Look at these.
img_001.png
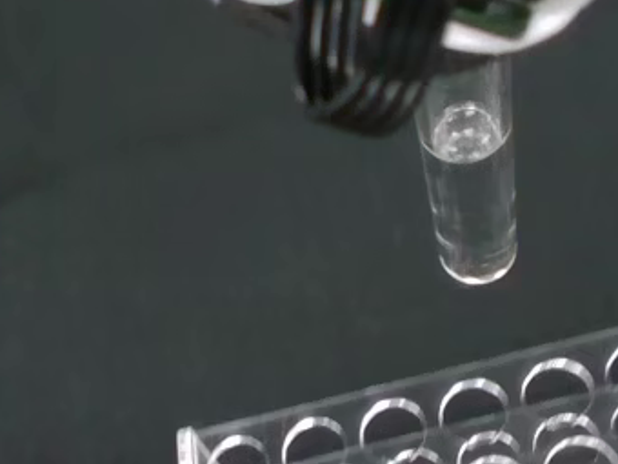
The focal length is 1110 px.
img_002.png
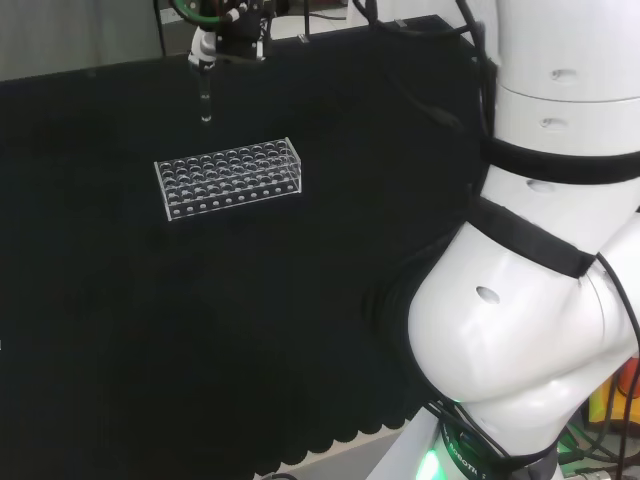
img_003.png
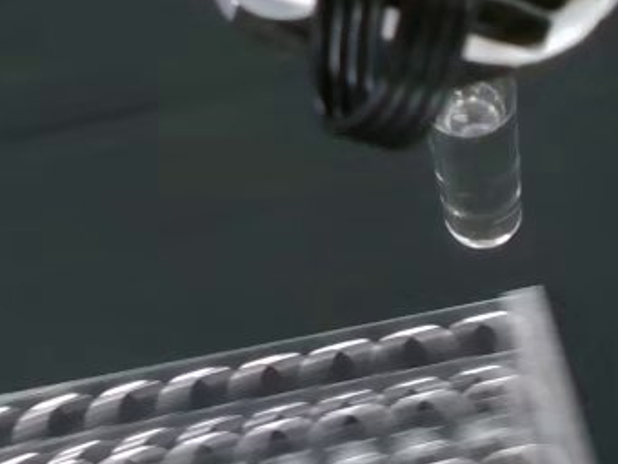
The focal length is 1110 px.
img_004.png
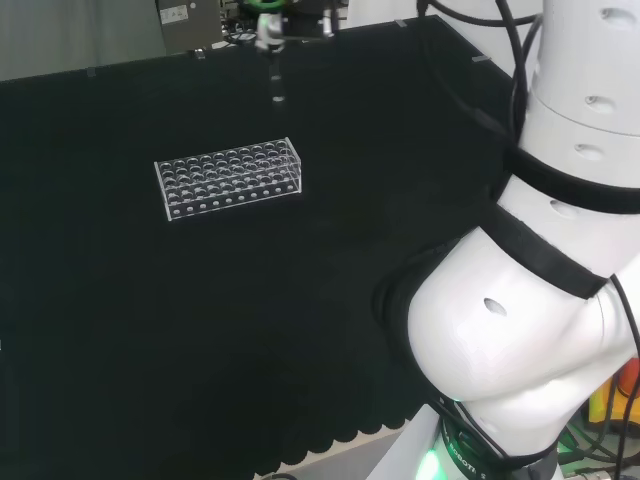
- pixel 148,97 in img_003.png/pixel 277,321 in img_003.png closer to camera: pixel 277,321 in img_003.png
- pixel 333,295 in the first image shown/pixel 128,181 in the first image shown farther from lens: pixel 128,181 in the first image shown
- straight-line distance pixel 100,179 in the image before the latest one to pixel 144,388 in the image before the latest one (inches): 6.2
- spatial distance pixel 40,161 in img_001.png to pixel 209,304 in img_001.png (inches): 5.1
